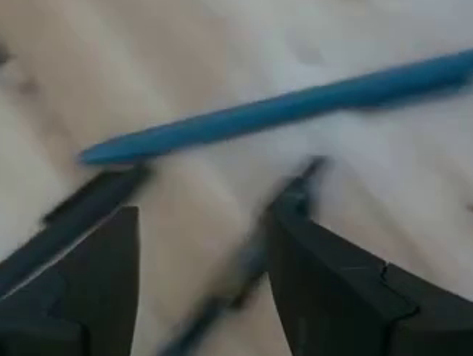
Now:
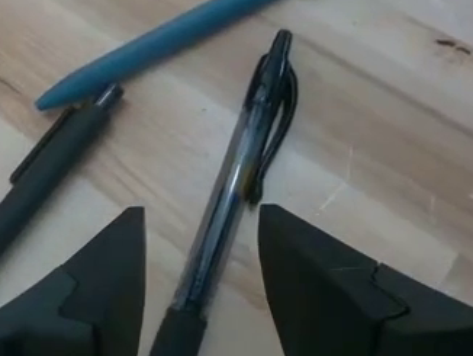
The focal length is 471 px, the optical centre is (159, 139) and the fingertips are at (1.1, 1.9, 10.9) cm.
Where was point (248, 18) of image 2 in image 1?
[292, 123]
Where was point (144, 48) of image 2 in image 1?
[184, 132]
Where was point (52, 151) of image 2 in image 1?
[82, 206]
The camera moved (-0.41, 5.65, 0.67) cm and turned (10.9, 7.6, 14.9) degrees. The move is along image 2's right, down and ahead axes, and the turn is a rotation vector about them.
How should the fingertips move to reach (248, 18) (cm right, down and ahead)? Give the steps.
Same point in image 1: (292, 123)
Lens distortion: small
Without the rotation = (292, 123) rotated by (-10.9, -7.6, -14.9) degrees = (231, 186)
Shift in y = 186 - 18 = 168 px
Pixels from centre = 186 - 139 = 47 px
Depth = (focal length * move down - pixels from centre * move ahead) / shift = (471 * 5.65 - 47 * 0.67) / 168 = (2661.15 - 31.49) / 168 = 2629.66 / 168 = 15.7 cm
Right of the camera = (x - centre x) * depth / focal length = (248 - 159) * 15.7 / 471 = 3.0 cm
Down from the camera = (y - centre y) * depth / focal length = (18 - 139) * 15.7 / 471 = -4.0 cm
From the fingertips = (right, down, depth) - fingertips = (3.0, -4.0, 15.7) - (1.1, 1.9, 10.9) = (1.9, -5.9, 4.8) cm
Between the fingers? no
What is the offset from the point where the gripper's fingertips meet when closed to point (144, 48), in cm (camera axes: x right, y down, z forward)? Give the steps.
Same point in image 1: (184, 132)
Lens distortion: small
Without the rotation = (184, 132) rotated by (-10.9, -7.6, -14.9) degrees = (131, 223)
Shift in y = 223 - 48 = 175 px
Pixels from centre = 223 - 139 = 84 px
Depth = (focal length * move down - pixels from centre * move ahead) / shift = (471 * 5.65 - 84 * 0.67) / 175 = (2661.15 - 56.28) / 175 = 2604.87 / 175 = 14.9 cm
Right of the camera = (x - centre x) * depth / focal length = (144 - 159) * 14.9 / 471 = -0.5 cm
Down from the camera = (y - centre y) * depth / focal length = (48 - 139) * 14.9 / 471 = -2.9 cm
From the fingertips = (right, down, depth) - fingertips = (-0.5, -2.9, 14.9) - (1.1, 1.9, 10.9) = (-1.6, -4.8, 4.0) cm
Between the fingers? no
